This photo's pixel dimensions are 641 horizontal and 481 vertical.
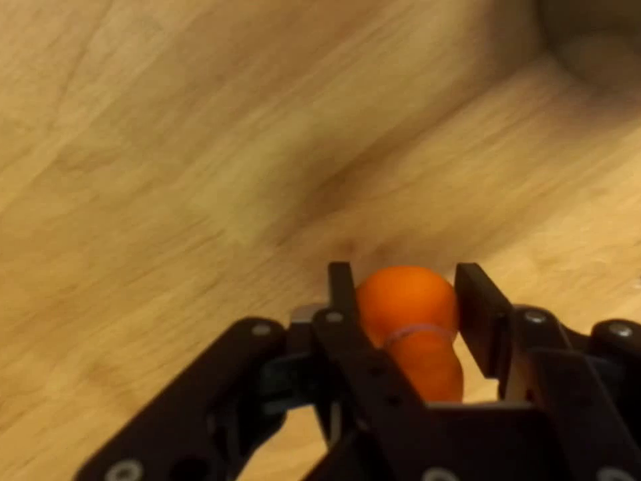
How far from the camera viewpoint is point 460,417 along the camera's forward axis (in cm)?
9.3

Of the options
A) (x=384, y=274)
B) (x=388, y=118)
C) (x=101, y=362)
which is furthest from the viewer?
(x=101, y=362)

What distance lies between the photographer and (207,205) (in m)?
0.20

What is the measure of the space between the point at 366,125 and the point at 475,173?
0.05 m

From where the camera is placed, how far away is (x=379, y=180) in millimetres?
204

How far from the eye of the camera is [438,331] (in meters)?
0.15

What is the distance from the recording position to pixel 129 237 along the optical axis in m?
0.21

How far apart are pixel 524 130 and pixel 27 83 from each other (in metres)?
0.19

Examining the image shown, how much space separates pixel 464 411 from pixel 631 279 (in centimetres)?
19.0

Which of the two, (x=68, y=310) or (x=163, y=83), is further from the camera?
(x=68, y=310)

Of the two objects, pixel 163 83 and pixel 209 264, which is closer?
pixel 163 83

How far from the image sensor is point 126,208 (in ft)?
0.66

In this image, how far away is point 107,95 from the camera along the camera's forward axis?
7.05 inches

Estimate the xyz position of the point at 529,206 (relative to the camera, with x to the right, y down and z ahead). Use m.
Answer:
(0.091, -0.015, 0.215)

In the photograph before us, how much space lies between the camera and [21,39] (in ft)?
0.55

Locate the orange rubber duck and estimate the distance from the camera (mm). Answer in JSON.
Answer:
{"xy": [408, 310], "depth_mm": 151}

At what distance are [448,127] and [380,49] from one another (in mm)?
41

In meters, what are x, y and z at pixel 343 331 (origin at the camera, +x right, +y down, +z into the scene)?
(0.006, 0.022, 0.119)
